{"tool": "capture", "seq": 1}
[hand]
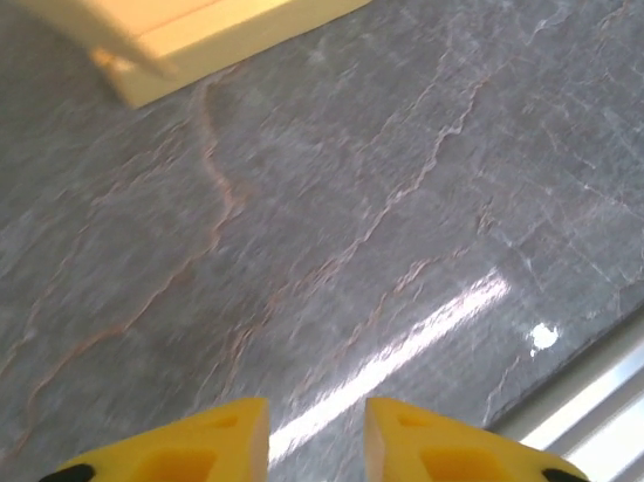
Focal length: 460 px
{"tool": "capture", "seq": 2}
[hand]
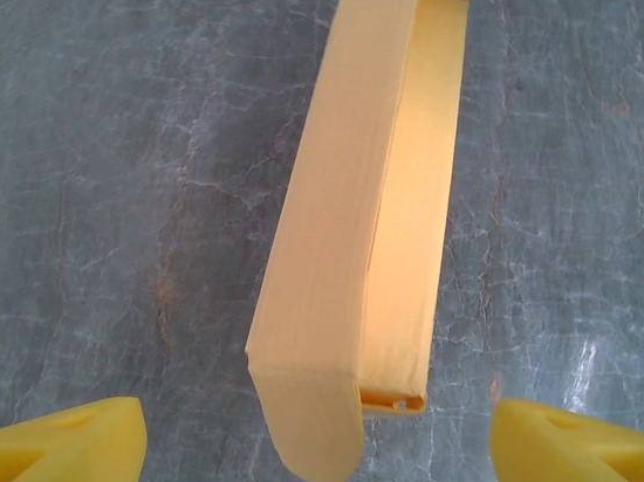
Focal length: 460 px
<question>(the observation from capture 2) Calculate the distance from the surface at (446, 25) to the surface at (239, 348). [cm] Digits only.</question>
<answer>16.5</answer>
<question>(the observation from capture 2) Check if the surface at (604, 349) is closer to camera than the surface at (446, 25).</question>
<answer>No</answer>
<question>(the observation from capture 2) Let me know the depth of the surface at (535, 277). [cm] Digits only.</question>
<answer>24.0</answer>
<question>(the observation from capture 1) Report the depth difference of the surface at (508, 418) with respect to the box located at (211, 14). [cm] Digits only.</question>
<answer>5.3</answer>
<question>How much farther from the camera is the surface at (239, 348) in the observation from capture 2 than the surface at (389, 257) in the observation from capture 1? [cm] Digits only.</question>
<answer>4.4</answer>
